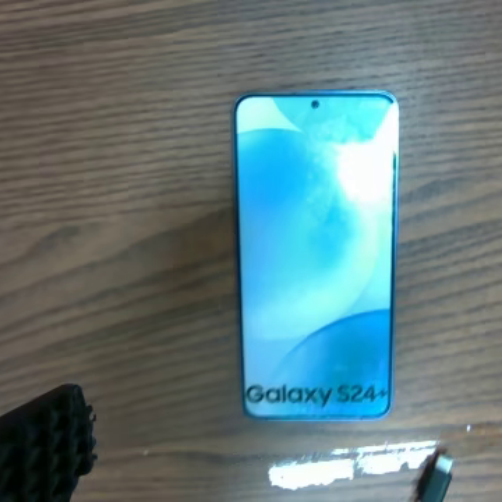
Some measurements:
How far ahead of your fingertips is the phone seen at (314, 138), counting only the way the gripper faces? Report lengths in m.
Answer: 0.138 m
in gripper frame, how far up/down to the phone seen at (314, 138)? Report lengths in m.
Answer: up: 0.027 m
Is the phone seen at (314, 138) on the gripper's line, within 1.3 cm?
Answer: no
